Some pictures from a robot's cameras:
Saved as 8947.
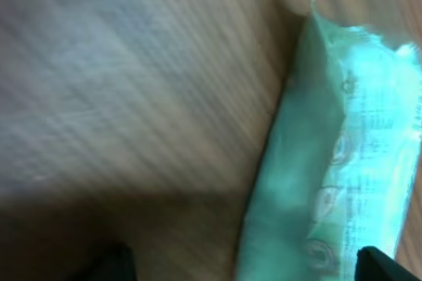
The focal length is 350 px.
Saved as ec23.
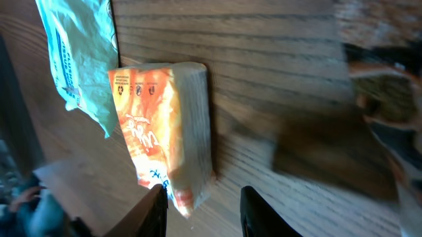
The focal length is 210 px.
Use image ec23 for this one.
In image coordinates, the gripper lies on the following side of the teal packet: right.
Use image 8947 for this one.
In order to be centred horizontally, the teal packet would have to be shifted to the left.
